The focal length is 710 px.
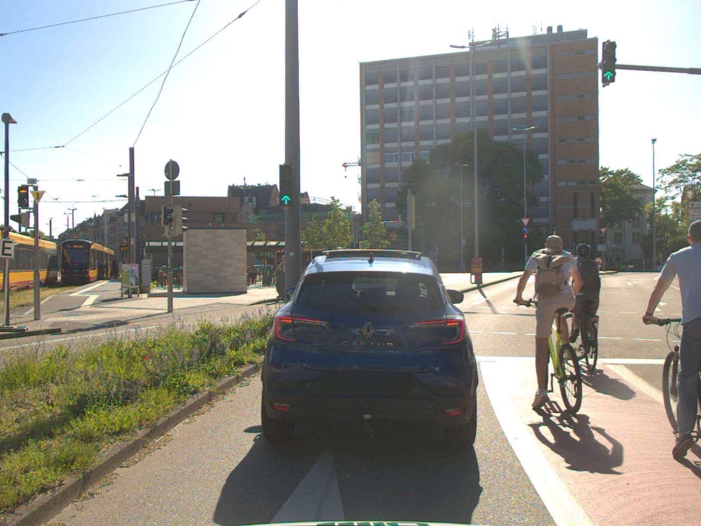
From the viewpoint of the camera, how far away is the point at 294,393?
17.7 ft

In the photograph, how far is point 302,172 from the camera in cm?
1458

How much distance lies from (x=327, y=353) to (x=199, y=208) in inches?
2583

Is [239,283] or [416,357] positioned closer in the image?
[416,357]

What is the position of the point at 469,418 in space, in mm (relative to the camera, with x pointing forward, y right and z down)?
(5362, 893, 1115)

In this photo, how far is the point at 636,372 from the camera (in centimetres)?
993

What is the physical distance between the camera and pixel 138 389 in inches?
285

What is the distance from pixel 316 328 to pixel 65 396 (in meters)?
2.90

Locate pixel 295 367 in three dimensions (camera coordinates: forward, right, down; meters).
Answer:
(5.41, -0.43, 0.76)

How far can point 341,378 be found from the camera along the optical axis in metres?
5.52

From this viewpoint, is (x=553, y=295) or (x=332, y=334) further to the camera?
(x=553, y=295)

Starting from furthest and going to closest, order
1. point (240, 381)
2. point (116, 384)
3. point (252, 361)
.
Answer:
point (252, 361), point (240, 381), point (116, 384)

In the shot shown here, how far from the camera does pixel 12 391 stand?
22.7 ft

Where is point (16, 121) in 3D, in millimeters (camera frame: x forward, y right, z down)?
(15926, -7610, -3076)

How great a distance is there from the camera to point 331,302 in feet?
18.0

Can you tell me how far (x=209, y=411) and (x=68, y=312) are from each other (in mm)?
16796

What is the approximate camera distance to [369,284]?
5541mm

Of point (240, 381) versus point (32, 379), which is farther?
point (240, 381)

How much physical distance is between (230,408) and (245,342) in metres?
3.76

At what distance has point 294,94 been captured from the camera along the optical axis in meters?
14.3

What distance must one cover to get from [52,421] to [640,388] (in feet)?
22.0

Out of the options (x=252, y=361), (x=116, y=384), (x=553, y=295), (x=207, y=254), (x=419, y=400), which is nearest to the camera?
(x=419, y=400)

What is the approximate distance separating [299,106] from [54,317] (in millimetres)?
10332
